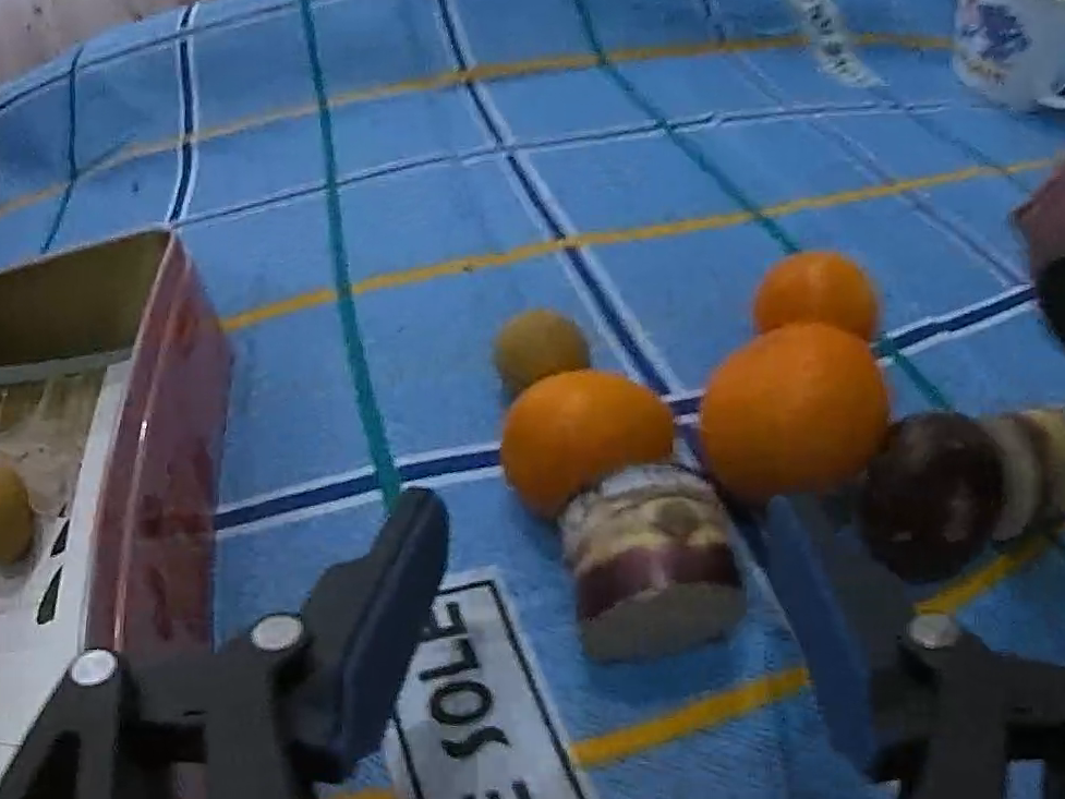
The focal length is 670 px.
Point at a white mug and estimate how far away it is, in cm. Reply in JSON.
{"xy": [1027, 32], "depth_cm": 32.8}
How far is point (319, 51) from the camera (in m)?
0.319
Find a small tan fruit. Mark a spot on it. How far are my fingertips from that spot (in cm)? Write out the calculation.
Where the fingertips would meet: at (604, 506), depth ≈ 13.1 cm
Small tan fruit: at (543, 341), depth ≈ 17.3 cm
Ahead = object depth − fingertip depth = 17.3 − 13.1 = 4.2 cm
Right of the fingertips ≈ -1.6 cm
Down from the fingertips ≈ -3.2 cm
Total distance = √(ahead² + right² + down²) = √(4.2² + (-1.6)² + (-3.2)²) = 5.5 cm
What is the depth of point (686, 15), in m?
0.365
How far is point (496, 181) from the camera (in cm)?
26.3
